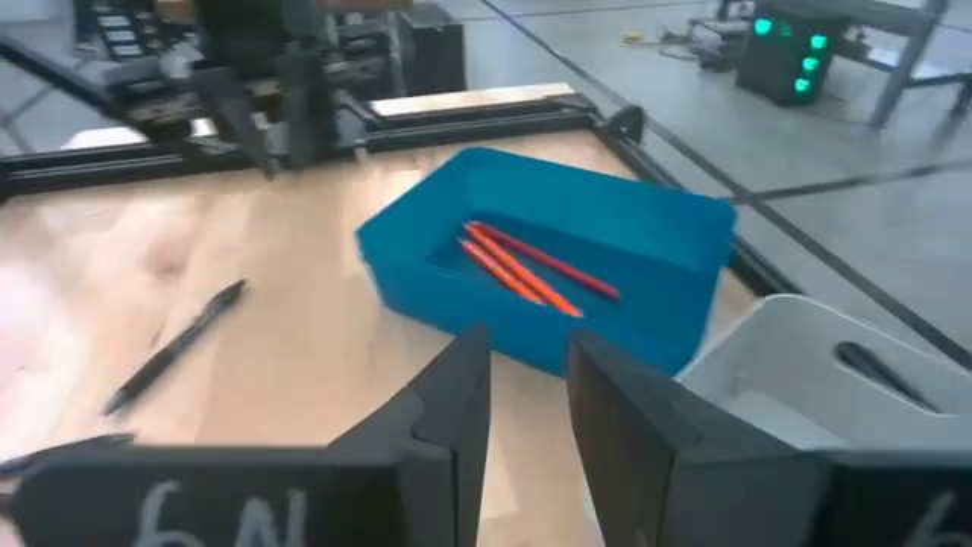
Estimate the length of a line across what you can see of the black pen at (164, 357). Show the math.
Actual size ~ 13.9 cm
Edges: (105, 415), (242, 281)
Apparent size = sqrt((242 - 105)**2 + (415 - 281)**2) = 192 px
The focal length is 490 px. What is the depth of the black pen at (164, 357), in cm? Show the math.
Depth = focal length * actual size / apparent size = 490 * 13.9 / 192 = 35.5 cm
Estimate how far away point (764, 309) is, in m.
0.287
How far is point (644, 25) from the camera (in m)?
4.063
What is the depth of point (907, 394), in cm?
26.9
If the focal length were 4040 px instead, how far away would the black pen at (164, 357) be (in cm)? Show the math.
Depth = focal length * actual size / apparent size = 4040 * 13.9 / 192 = 292.5 cm
